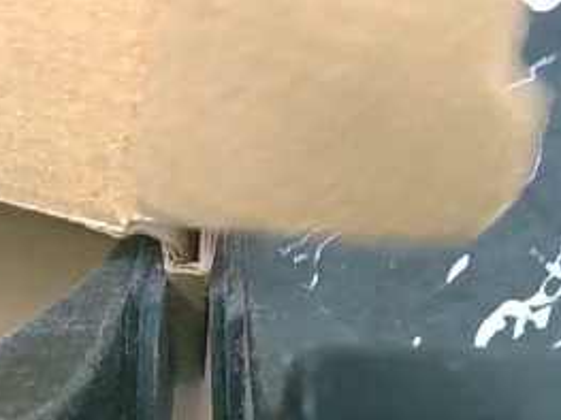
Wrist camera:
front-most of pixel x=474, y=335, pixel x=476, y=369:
Pixel x=476, y=369.
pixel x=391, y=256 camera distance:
255 mm.
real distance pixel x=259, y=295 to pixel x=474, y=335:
154 mm.
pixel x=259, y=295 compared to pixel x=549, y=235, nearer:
Pixel x=259, y=295.
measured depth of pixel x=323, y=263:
254 mm.
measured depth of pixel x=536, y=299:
249 mm.
